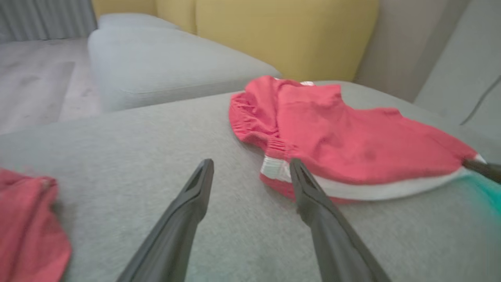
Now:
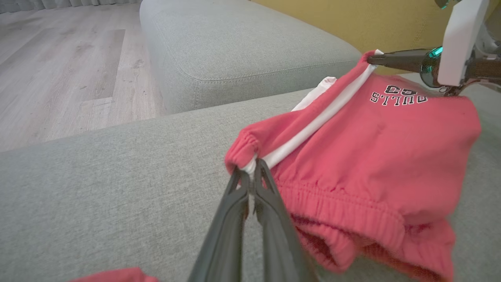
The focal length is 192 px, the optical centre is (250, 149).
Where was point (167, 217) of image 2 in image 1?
[70, 159]
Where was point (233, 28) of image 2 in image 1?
[168, 54]
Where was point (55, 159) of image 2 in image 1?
out of view
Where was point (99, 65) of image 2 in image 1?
[45, 95]
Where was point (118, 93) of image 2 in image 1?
[64, 119]
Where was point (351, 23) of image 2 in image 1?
[270, 49]
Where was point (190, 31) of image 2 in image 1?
[128, 57]
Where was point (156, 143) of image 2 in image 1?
[75, 127]
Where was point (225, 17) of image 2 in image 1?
[163, 46]
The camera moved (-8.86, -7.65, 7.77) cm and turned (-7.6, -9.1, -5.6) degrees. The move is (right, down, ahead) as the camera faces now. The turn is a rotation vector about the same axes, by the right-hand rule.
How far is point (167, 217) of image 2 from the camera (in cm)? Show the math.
Match in image 1: (70, 159)
Lens distortion: too large to triangulate
Depth by eye ≈ 12.6 cm
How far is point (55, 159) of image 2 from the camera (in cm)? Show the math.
Match in image 1: out of view, so can't triangulate
Depth by eye ≈ 16.4 cm
